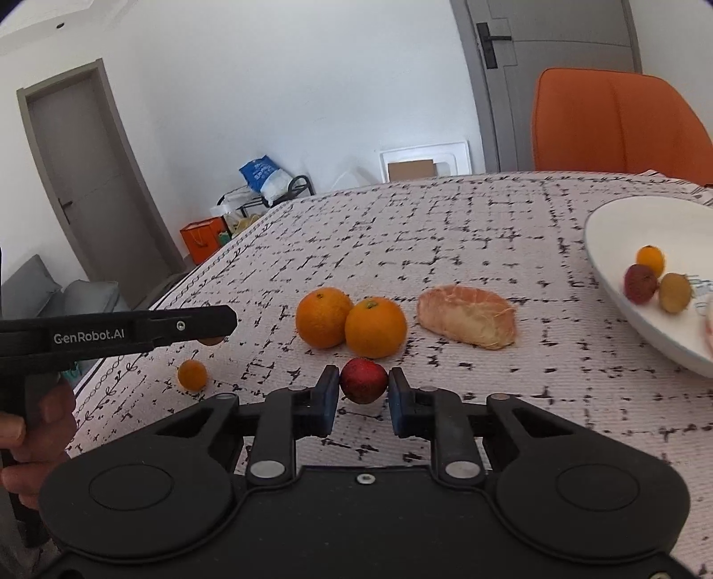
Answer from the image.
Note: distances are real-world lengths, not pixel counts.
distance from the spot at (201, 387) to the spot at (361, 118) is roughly 168.6 centimetres
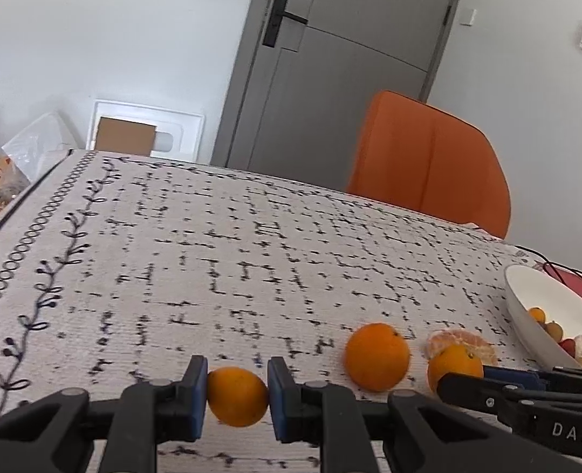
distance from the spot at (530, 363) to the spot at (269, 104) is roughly 152.0 centimetres
